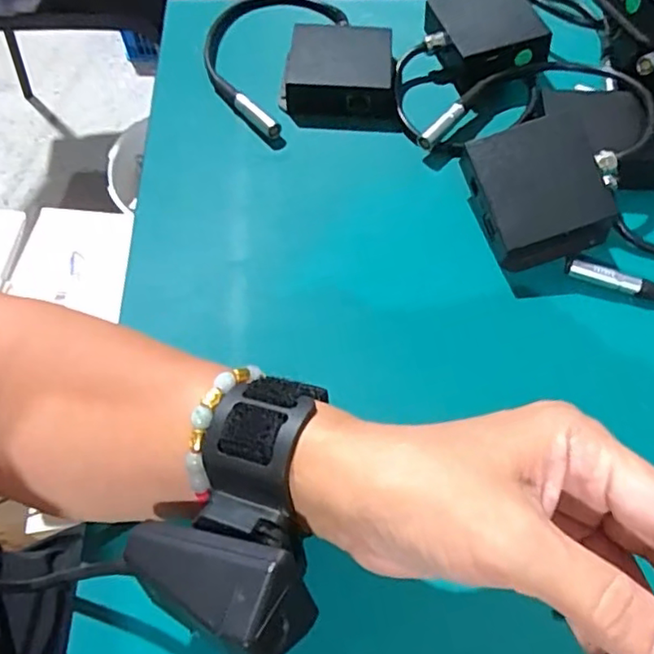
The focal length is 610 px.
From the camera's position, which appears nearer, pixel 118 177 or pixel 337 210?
pixel 337 210

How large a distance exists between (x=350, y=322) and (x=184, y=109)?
20.1cm

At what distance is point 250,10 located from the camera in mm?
481

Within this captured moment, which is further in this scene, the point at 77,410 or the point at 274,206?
the point at 274,206

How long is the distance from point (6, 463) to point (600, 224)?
31.3 centimetres

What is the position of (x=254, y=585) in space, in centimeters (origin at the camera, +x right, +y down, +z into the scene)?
(-2.2, 8.1, 19.3)

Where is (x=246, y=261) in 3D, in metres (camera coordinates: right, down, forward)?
(-0.047, -0.038, 0.359)

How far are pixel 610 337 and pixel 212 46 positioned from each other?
0.34 metres

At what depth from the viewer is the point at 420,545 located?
0.18 metres

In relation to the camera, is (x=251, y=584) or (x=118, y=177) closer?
(x=251, y=584)

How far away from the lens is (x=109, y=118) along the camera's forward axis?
1568 millimetres

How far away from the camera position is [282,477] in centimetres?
21.1

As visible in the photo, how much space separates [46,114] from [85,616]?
1525 millimetres

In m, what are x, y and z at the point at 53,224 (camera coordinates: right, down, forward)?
(-0.367, -0.138, 0.844)

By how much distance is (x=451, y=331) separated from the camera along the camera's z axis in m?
0.34

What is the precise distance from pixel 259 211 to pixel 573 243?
189mm

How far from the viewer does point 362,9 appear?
48.8cm

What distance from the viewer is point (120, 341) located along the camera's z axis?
266 mm

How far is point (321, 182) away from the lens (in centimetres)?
39.1

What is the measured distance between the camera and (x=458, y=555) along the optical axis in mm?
174

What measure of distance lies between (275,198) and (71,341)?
16.7 cm

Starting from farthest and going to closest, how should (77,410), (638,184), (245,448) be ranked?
(638,184) → (77,410) → (245,448)

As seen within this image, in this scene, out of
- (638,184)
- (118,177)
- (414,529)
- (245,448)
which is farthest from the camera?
(118,177)
